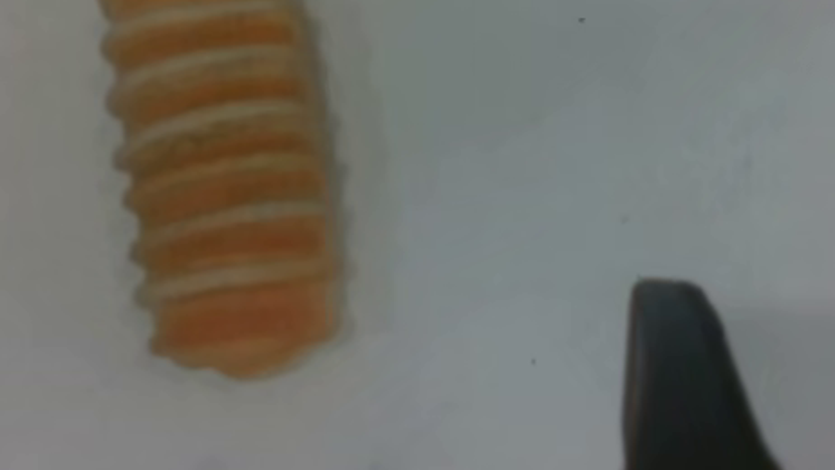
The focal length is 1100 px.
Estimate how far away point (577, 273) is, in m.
0.33
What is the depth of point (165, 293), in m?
0.31
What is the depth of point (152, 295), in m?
0.31
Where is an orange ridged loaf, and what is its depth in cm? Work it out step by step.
Pixel: (206, 42)
Edges: (118, 161), (323, 125)
Span in the image = √((323 - 118)² + (161 - 125)²) = 208 px
Actual span ≈ 6.1 cm
Depth = focal length · actual span / span in the image = 1100 · 6.1 / 208 = 32.3 cm
